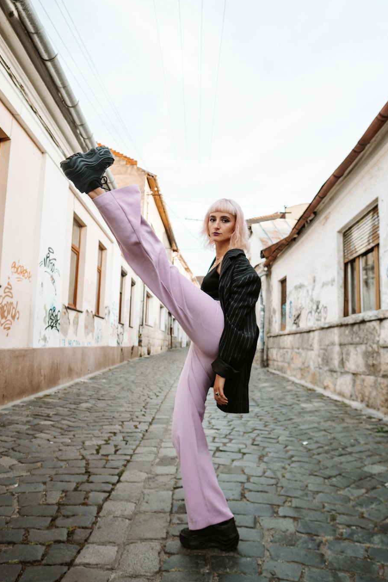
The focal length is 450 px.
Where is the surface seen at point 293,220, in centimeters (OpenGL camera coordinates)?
(557, 396, -2554)

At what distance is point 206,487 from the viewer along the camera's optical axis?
2.15 metres

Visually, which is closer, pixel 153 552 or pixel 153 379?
pixel 153 552

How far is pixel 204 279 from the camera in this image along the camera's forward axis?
7.92 feet

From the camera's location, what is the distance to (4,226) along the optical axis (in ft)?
19.5

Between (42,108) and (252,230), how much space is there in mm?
16061

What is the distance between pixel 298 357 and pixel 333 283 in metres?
2.70

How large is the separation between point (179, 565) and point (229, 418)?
383 centimetres

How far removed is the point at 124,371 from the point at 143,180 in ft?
35.8

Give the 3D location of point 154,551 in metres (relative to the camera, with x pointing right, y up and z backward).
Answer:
(-0.18, -1.22, -2.11)

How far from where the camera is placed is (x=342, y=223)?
27.1 feet

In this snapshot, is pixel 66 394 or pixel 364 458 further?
pixel 66 394

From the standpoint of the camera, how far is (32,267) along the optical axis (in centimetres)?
695

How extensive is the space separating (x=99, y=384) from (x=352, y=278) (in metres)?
5.10

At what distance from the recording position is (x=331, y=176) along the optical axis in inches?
310

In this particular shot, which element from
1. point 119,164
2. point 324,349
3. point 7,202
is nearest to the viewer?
point 7,202

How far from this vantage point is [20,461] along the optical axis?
3496mm

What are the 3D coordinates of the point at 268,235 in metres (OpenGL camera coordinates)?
(3.44, 2.54, -20.97)

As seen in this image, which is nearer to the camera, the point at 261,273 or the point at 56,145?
the point at 56,145

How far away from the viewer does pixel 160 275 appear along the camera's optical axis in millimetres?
1968

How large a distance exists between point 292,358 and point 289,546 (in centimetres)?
933

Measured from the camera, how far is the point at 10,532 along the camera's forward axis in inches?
89.2

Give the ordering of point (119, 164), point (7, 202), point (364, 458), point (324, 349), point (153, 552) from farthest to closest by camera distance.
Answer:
point (119, 164) → point (324, 349) → point (7, 202) → point (364, 458) → point (153, 552)
